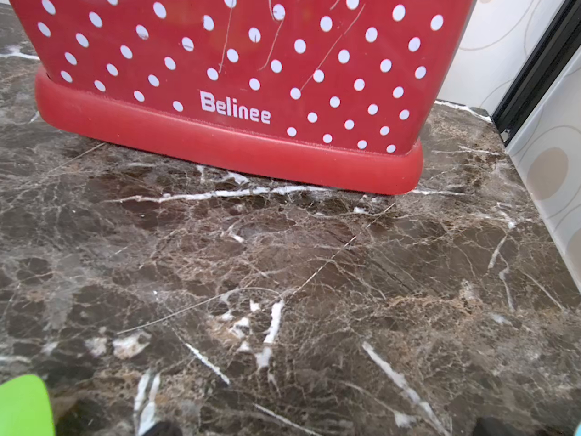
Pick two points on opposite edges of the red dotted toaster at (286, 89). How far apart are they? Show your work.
Real size ≈ 25.6 cm
Opposite edges: (36, 89), (438, 89)
Size in the image = 438 − 36 = 402 px
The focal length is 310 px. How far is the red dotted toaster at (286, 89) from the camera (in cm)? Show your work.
Distance from the camera = focal length × real size ÷ size in the image = 310 × 25.6 ÷ 402 = 19.7 cm
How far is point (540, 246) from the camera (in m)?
0.261
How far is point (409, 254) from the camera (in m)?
0.227
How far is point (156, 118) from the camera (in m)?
0.199
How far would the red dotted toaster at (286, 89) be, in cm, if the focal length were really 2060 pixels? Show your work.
Distance from the camera = focal length × real size ÷ size in the image = 2060 × 25.6 ÷ 402 = 131.2 cm
